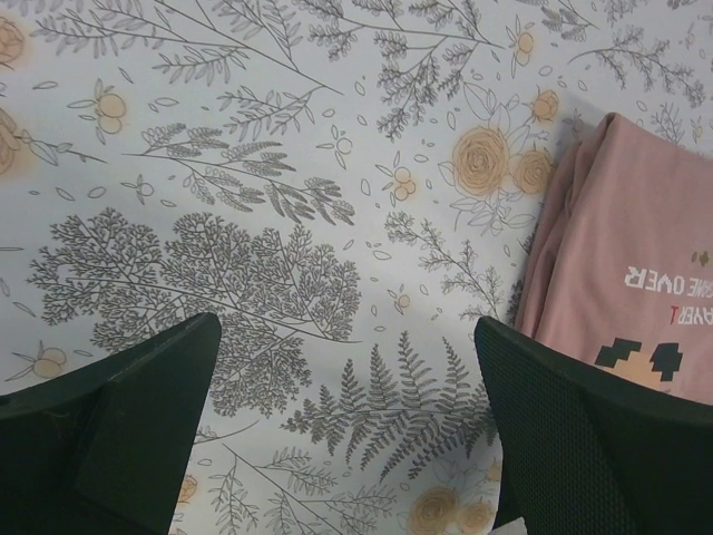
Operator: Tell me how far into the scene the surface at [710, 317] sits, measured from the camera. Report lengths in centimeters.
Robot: 31.8 centimeters
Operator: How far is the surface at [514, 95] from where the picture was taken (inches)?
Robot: 10.0 inches
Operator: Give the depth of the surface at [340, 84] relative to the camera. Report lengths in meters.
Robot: 0.216 meters
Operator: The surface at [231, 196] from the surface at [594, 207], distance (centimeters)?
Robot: 20.6 centimeters
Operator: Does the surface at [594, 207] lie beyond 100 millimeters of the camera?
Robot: Yes
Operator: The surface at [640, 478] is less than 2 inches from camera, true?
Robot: No
